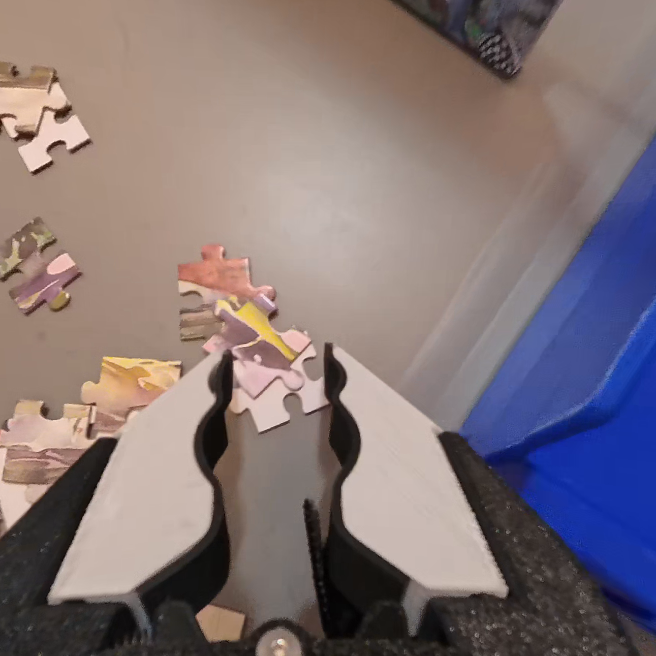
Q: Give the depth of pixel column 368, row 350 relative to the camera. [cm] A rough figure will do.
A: 17 cm
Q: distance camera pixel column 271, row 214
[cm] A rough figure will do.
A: 19 cm
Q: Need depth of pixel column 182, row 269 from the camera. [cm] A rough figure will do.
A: 18 cm
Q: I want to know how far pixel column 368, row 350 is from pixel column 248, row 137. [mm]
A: 111 mm
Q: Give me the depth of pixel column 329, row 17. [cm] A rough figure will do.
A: 22 cm
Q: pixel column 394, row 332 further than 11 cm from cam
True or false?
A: True
